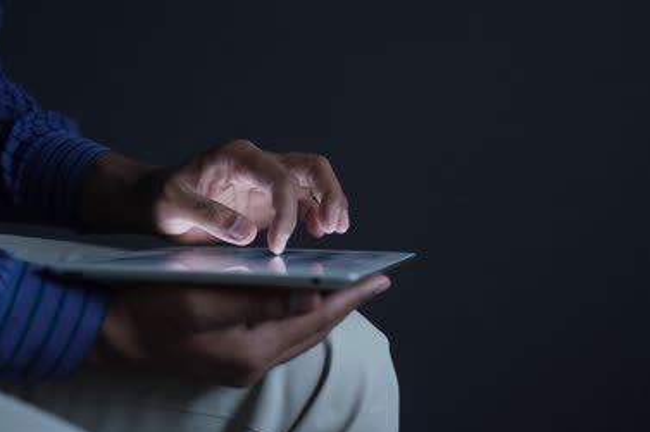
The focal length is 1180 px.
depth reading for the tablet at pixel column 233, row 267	78cm
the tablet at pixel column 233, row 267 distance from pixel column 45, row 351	14cm
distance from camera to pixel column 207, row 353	80cm
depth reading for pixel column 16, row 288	78cm
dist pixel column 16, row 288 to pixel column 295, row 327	19cm
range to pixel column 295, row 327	79cm
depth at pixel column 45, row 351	79cm
